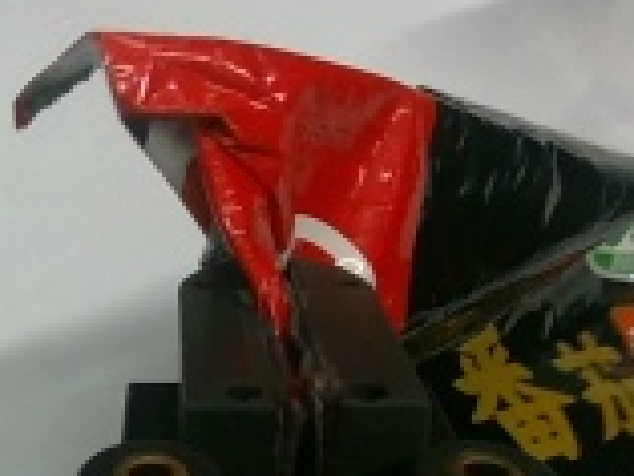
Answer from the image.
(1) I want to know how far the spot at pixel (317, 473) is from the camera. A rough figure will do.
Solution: 3 inches
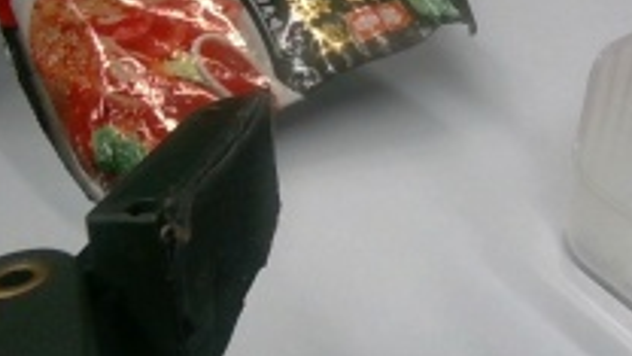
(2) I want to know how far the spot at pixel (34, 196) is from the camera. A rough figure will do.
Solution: 13 inches
